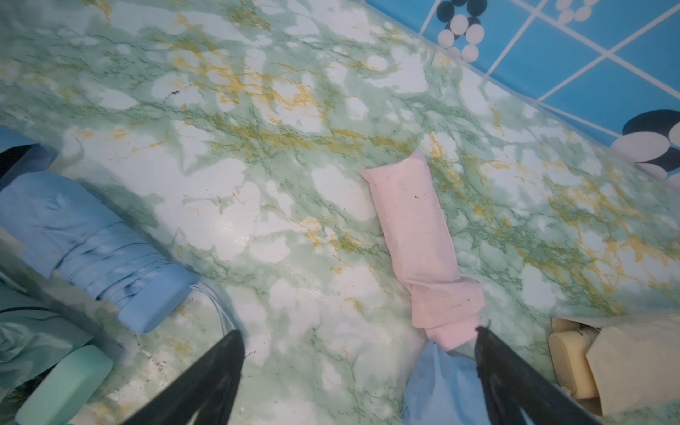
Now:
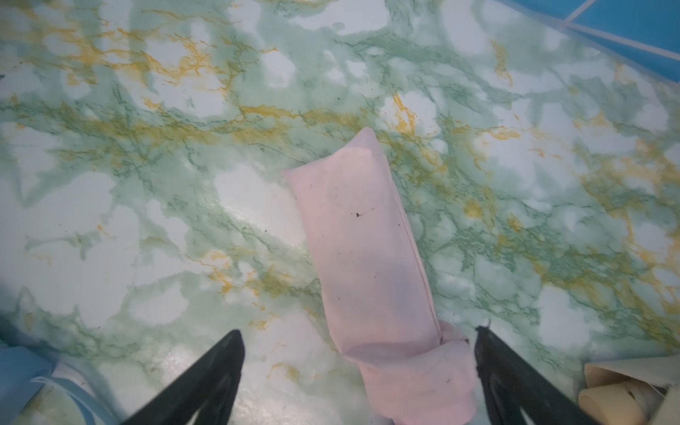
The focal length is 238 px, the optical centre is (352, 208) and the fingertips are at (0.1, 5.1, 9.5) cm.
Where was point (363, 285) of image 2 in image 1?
[418, 238]
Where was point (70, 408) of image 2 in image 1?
[203, 314]
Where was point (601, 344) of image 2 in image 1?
[563, 308]
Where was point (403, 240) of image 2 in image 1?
[440, 216]
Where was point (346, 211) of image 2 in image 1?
[409, 193]
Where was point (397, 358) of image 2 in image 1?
[437, 283]
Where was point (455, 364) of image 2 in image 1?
[472, 291]
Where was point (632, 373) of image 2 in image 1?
[583, 321]
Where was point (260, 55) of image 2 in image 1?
[345, 98]
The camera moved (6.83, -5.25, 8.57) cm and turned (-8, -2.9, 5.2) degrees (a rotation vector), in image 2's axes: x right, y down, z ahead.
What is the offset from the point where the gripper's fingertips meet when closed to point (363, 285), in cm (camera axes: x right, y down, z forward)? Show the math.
In image 1: (418, 238)
Lens distortion: small
With the camera's turn undone = (418, 238) rotated by (8, 2.9, -5.2) degrees = (432, 198)
Parallax in y = 198 − 285 = -87 px
Pixels from centre = 198 − 208 = -10 px
Depth = (focal length × move down − pixels from centre × move ahead) / parallax = (238 × (-5.25) − (-10) × 8.57) / (-87) = (-1249.5 − (-85.7)) / (-87) = -1163.8 / (-87) = 13.4 cm
Right of the camera ≈ 0.6 cm
Down from the camera ≈ 4.1 cm
From the fingertips = (right, down, depth) − fingertips = (0.6, 4.1, 13.4) − (0.1, 5.1, 9.5) = (0.5, -1.0, 3.9) cm
Between the fingers? no
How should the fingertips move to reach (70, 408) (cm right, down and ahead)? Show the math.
In image 1: (203, 314)
Lens distortion: small
With the camera's turn undone = (203, 314) rotated by (8, 2.9, -5.2) degrees = (234, 285)
Parallax in x = 234 − 70 = 164 px
Pixels from centre = 234 − 352 = -118 px
Depth = (focal length × move right − pixels from centre × move ahead) / parallax = (238 × 6.83 − (-118) × 8.57) / 164 = (1625.54 − (-1011.26)) / 164 = 2636.8 / 164 = 16.1 cm
Right of the camera ≈ -19.1 cm
Down from the camera ≈ 12.6 cm
From the fingertips = (right, down, depth) − fingertips = (-19.1, 12.6, 16.1) − (0.1, 5.1, 9.5) = (-19.2, 7.5, 6.6) cm
Between the fingers? no
